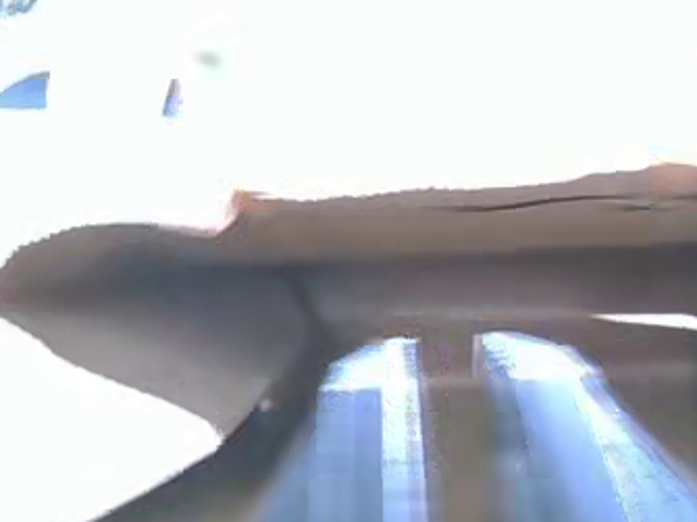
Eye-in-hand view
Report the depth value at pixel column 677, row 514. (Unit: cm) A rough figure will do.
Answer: 6 cm.
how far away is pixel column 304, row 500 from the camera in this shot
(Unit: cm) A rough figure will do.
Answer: 7 cm.
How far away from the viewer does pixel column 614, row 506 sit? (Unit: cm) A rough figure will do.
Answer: 6 cm.
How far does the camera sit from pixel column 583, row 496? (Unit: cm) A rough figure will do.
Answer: 7 cm.
